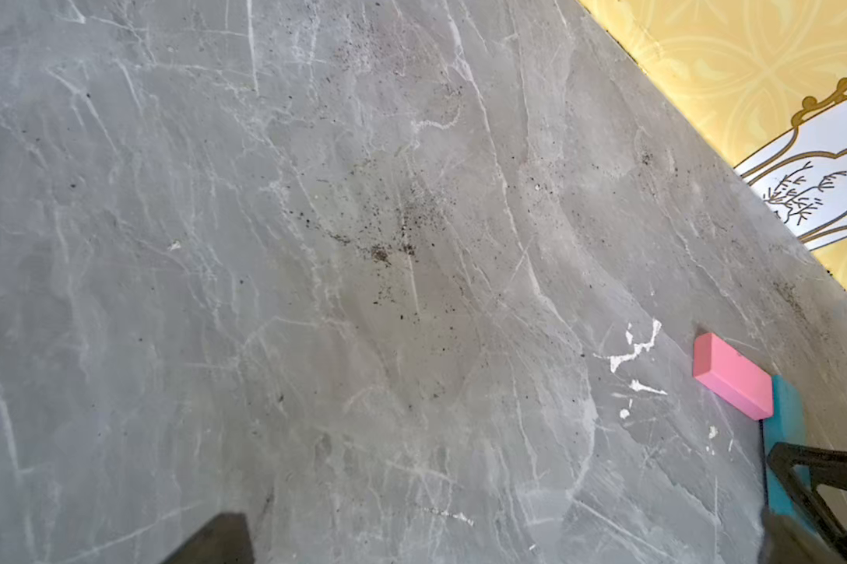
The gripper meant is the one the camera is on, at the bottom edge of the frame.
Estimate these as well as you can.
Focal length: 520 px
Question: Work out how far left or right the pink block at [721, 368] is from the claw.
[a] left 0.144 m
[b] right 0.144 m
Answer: [b]

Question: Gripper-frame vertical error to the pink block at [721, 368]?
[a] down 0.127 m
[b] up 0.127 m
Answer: [a]

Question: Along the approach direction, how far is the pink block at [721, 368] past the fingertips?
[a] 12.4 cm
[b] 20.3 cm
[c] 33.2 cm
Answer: [b]

